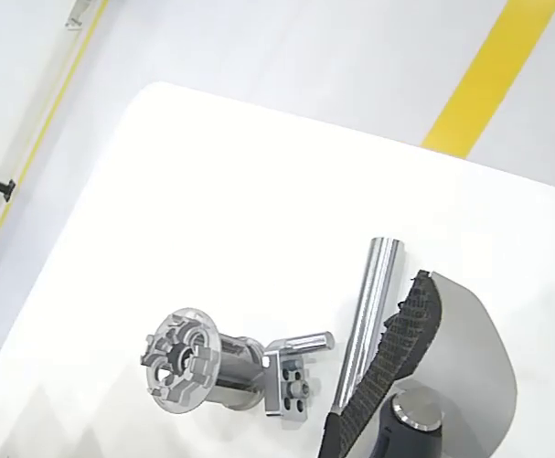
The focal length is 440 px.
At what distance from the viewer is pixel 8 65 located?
232.1 cm

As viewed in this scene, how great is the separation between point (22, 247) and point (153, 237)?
2.193 m

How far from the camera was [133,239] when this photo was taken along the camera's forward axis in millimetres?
397

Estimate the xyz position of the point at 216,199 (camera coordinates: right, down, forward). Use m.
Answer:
(-0.051, -0.023, 0.343)

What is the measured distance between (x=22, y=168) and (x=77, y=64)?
28.91 inches

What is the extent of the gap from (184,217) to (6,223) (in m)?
2.629

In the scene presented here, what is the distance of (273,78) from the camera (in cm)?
132.9

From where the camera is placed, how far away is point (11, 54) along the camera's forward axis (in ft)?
7.584

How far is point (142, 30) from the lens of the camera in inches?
79.45

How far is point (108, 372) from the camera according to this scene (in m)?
0.355

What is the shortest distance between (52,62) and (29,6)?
1.030 feet

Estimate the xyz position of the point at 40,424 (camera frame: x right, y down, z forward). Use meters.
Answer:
(-0.239, 0.199, 0.392)

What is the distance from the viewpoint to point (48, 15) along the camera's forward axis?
2.370 m

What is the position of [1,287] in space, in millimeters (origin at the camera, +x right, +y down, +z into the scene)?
(-1543, 320, 2174)

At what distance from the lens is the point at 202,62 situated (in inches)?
63.70

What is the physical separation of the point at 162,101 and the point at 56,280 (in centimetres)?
23.6

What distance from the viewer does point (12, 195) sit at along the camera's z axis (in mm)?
2530
